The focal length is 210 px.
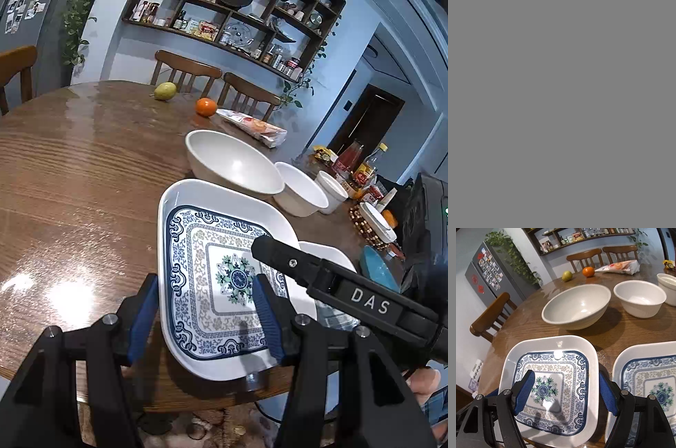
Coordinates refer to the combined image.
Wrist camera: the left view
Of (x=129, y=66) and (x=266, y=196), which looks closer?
(x=266, y=196)

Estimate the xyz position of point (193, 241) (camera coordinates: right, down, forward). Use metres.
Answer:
(-0.022, 0.013, 0.151)

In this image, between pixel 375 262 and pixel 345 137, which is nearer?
pixel 375 262

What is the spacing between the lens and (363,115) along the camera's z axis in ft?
9.106

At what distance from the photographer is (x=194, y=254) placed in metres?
0.146

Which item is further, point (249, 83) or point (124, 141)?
point (249, 83)

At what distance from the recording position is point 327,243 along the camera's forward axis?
33.6 cm

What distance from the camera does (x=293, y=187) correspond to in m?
0.381

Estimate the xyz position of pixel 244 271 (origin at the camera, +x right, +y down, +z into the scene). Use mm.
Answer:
(16, 37, 162)

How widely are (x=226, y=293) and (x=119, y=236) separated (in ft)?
0.348

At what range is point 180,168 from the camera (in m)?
0.290

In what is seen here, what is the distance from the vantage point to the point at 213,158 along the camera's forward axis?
30.2 centimetres

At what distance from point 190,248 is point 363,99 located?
4.082 meters

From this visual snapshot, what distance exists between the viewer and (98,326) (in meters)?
0.064

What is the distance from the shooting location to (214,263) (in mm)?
151

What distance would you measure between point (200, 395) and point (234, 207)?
0.156 m

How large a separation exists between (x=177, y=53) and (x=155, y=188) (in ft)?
4.557
